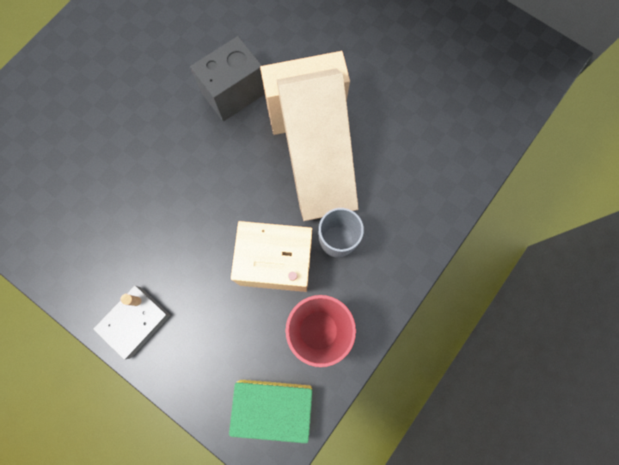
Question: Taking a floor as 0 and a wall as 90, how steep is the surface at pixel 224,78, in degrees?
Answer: 0°

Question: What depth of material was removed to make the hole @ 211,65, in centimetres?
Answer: 0.4 cm

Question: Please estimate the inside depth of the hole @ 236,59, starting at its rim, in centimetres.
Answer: 0.4 cm

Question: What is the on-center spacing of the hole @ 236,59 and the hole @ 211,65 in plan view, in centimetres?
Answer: 3.7 cm

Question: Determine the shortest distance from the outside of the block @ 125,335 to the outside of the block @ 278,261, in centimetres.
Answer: 10.6 cm

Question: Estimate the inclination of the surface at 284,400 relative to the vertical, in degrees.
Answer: 90°

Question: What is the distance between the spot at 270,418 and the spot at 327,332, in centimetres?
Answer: 13.5 cm

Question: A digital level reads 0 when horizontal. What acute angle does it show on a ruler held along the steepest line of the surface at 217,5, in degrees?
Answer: 0°

